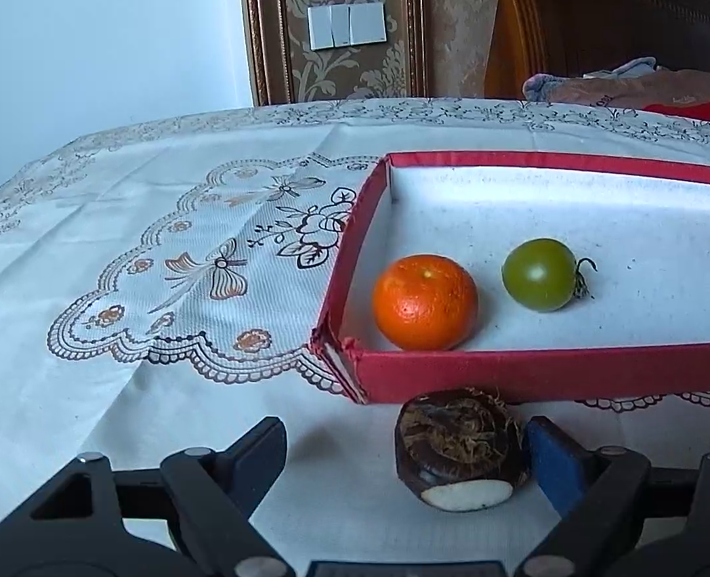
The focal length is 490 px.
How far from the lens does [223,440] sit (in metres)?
0.18

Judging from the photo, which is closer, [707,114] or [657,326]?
[657,326]

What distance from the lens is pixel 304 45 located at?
2.955ft

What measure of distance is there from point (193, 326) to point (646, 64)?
5.554ft

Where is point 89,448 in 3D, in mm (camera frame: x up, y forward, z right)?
(-63, 172, -110)

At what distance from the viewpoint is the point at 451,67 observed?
45.75 inches

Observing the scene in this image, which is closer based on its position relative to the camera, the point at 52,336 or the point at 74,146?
the point at 52,336

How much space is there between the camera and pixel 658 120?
0.54m

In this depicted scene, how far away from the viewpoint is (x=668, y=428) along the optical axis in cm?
15.7

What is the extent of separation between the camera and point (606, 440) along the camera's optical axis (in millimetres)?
158

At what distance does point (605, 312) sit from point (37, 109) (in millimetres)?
1042

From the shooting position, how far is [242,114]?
0.65 m

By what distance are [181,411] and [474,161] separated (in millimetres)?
240

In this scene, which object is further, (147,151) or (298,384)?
(147,151)

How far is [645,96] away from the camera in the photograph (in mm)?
1049

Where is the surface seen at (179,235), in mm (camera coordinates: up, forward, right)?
(38, 335, -126)

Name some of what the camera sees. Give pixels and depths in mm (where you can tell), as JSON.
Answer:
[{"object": "wooden headboard", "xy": [596, 16], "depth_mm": 1196}, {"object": "dark brown water chestnut", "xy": [459, 449]}]

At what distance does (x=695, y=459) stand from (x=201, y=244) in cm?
30.5
